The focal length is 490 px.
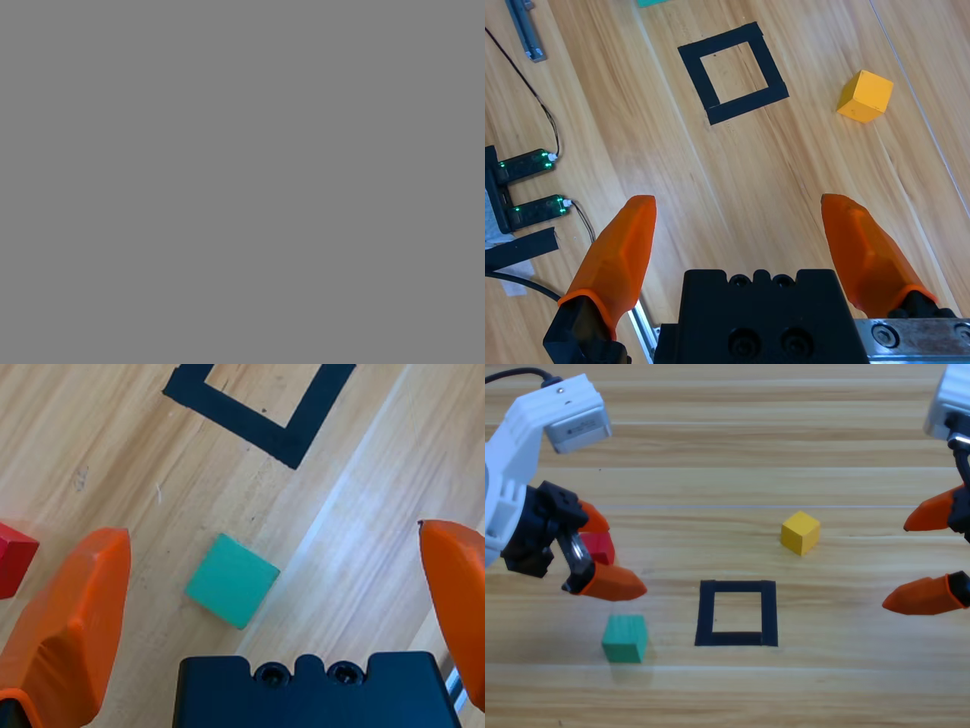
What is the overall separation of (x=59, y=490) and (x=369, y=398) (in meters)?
0.213

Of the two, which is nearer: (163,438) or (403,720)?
(403,720)

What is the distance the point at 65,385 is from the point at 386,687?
1.029 feet

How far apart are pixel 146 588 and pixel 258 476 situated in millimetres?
102

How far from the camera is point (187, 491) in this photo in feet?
1.046

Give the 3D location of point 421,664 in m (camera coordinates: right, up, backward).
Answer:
(0.029, -0.019, -0.080)

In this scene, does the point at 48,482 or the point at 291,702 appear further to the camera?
the point at 48,482

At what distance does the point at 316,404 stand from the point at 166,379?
101 millimetres

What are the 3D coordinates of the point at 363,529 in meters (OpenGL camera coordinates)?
(0.077, 0.011, -0.314)

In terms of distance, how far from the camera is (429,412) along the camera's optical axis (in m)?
0.314

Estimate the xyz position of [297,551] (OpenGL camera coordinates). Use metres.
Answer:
(0.035, -0.003, -0.315)

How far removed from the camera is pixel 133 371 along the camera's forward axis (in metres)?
0.323

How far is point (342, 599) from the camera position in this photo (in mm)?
313

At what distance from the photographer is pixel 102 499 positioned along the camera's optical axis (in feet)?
1.053

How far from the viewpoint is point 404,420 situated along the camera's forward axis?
12.39 inches

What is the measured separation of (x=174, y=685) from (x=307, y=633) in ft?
0.296

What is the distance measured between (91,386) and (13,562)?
4.94 inches

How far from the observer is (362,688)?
0.076m

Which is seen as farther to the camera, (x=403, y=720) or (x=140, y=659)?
(x=140, y=659)

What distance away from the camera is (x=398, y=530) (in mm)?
313

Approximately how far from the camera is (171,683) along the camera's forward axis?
315mm
